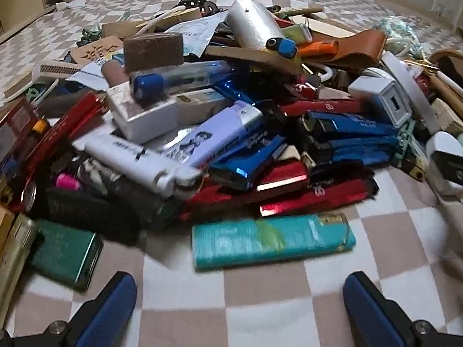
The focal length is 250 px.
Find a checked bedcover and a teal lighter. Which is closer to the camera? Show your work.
Checked bedcover: at (273, 339), depth ≈ 9.3 cm
Teal lighter: at (273, 242), depth ≈ 11.4 cm
Depths: 9.3 < 11.4
Closer: checked bedcover
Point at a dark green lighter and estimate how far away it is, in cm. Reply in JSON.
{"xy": [66, 254], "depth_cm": 10.3}
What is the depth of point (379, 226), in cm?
12.8
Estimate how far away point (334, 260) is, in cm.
11.6
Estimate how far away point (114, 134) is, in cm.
13.6
